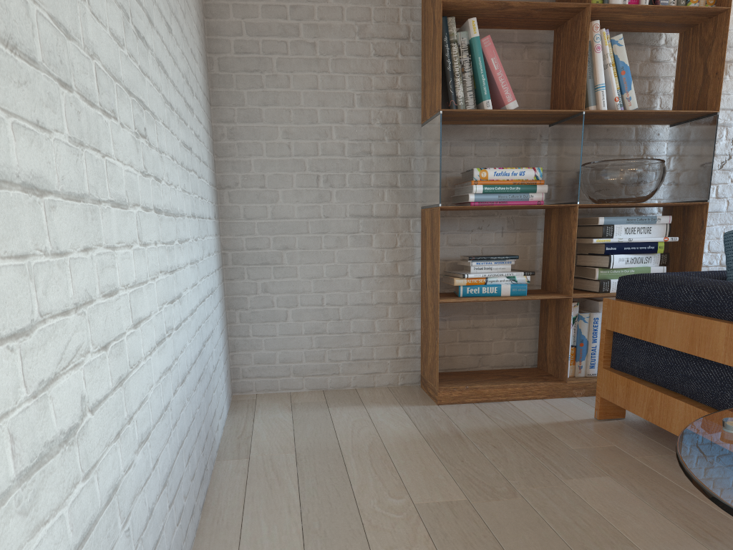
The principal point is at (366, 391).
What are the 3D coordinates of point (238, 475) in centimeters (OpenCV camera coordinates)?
(-45, 30, 221)

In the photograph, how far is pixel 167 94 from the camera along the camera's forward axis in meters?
1.70

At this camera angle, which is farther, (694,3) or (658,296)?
(694,3)

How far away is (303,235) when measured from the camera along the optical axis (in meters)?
3.15

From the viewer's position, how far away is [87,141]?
938 mm

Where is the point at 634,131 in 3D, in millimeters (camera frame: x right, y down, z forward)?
(1397, -1354, 3252)

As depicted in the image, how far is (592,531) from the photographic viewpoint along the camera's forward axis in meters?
1.76

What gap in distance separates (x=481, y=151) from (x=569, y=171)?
0.47 meters

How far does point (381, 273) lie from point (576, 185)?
1.02 m

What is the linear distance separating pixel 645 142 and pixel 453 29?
1251mm

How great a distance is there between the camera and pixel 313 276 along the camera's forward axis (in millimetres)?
3205

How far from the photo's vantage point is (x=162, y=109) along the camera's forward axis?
5.30ft

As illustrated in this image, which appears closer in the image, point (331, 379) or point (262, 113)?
point (262, 113)

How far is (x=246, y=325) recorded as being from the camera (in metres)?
3.22

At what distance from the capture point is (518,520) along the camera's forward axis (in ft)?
6.00

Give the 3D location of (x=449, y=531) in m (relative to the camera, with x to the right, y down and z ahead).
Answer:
(0.23, 0.40, 1.77)

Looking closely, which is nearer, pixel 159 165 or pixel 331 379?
pixel 159 165

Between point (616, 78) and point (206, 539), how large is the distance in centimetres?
266

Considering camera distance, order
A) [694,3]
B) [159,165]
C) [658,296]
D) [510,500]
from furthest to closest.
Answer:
[694,3] → [658,296] → [510,500] → [159,165]

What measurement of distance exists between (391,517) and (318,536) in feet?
0.78

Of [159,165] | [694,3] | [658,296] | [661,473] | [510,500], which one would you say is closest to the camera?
[159,165]

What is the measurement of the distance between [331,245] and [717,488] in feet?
8.05

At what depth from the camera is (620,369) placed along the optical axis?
2.60 m
